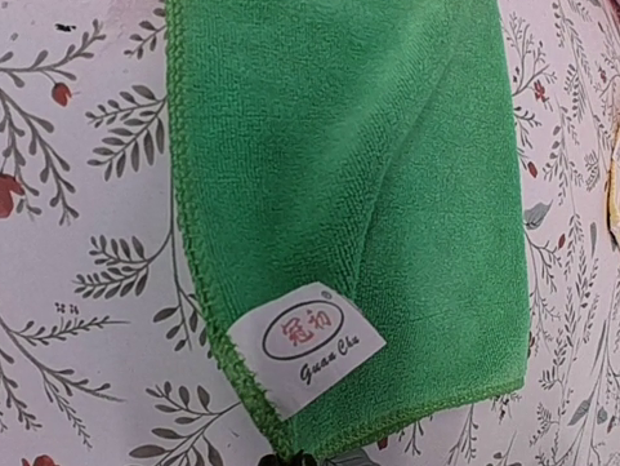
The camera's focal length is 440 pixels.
* **measured depth of pixel (203, 240):** 0.120m
* **deeper of pixel (99, 256) and pixel (459, 154):** pixel (459, 154)
* **distance from camera to pixel (518, 87):** 0.204m
* **pixel (340, 12) distance from lens:** 0.138m
* **deeper of pixel (462, 221) and pixel (125, 225):** pixel (462, 221)
* **spatial distance pixel (459, 154) to pixel (125, 225):** 0.124m
